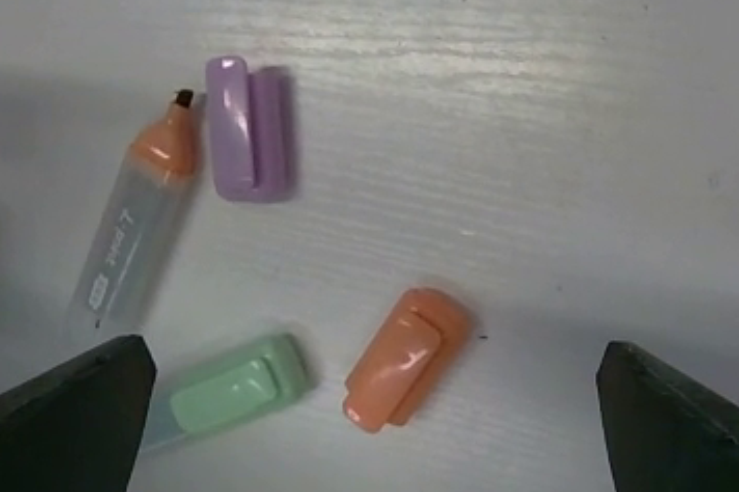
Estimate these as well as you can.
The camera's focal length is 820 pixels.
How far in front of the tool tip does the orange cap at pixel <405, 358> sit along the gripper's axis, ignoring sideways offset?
5.3 cm
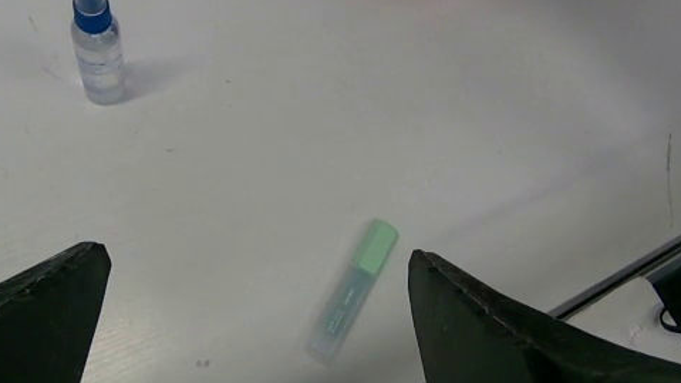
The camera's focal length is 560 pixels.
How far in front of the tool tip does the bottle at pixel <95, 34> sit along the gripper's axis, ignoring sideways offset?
21.8 cm
